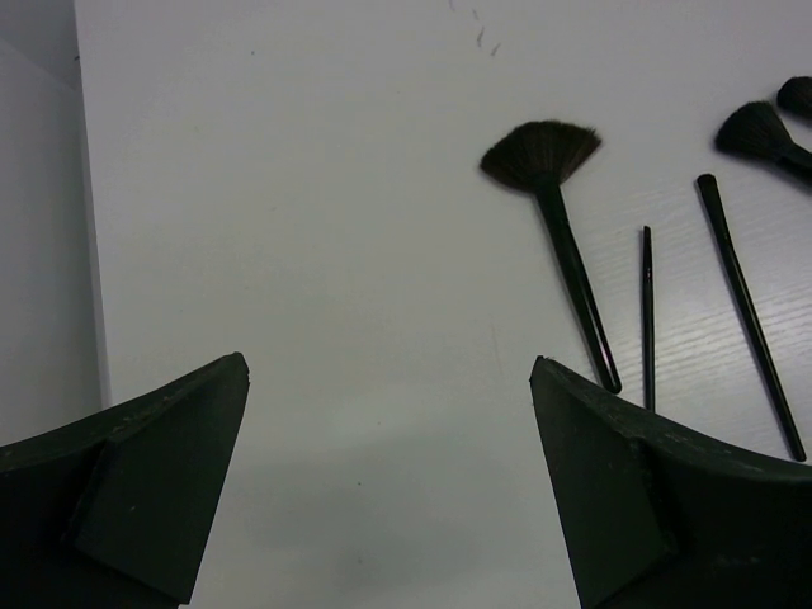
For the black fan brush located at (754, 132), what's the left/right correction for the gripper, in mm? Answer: Right 223 mm.
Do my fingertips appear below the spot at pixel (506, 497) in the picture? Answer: No.
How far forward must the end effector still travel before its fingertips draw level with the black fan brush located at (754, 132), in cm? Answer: 19.6 cm.
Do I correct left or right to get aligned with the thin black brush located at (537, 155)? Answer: Right.
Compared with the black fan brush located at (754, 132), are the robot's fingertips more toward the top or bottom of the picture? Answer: Bottom.
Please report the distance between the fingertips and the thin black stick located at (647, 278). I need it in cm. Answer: 22.6 cm.
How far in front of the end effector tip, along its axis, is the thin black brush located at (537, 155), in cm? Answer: 21.3 cm.
